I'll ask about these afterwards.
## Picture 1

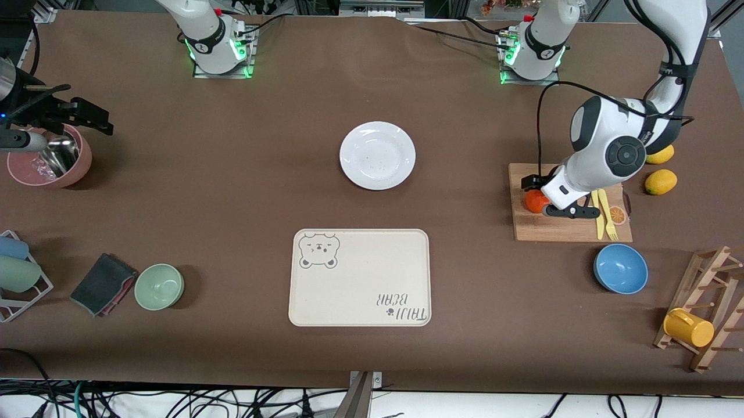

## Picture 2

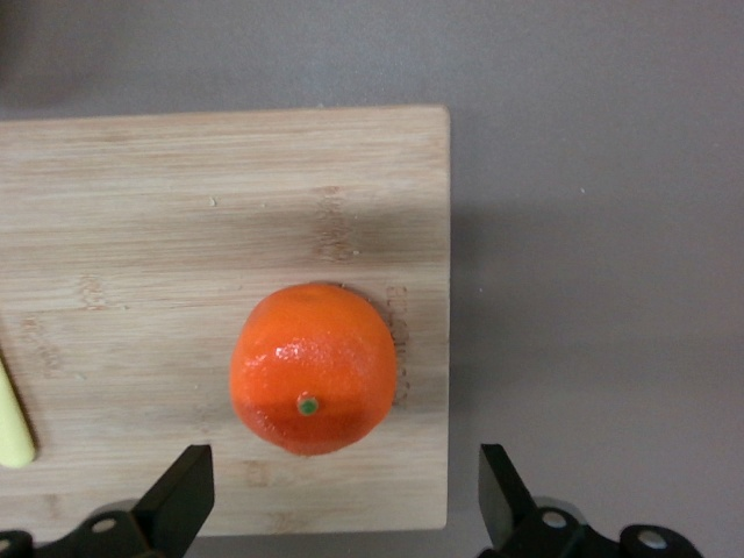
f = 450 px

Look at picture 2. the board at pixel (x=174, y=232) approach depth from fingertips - 2.2 inches
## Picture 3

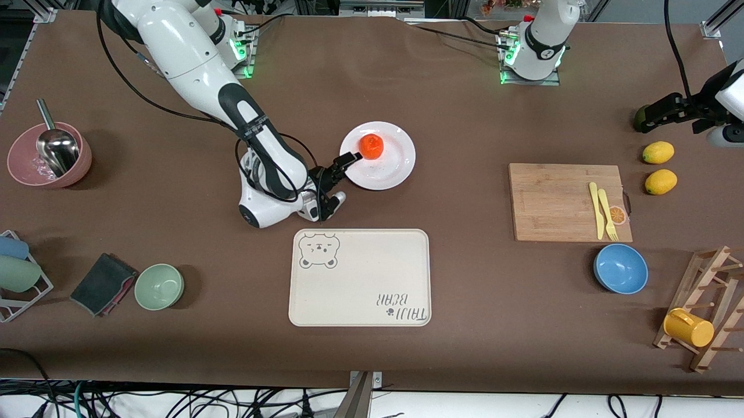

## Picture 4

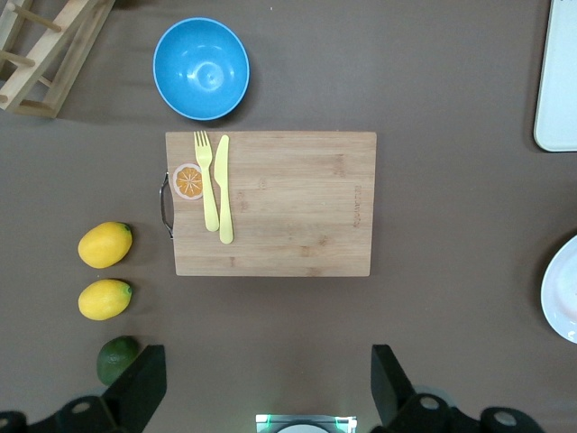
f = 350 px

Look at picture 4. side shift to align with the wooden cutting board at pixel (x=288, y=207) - 0.2 inches to the right
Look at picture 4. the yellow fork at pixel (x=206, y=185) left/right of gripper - left
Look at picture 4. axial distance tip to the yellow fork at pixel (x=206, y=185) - 15.5 inches
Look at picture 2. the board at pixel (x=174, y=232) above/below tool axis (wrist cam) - 3.2 inches up
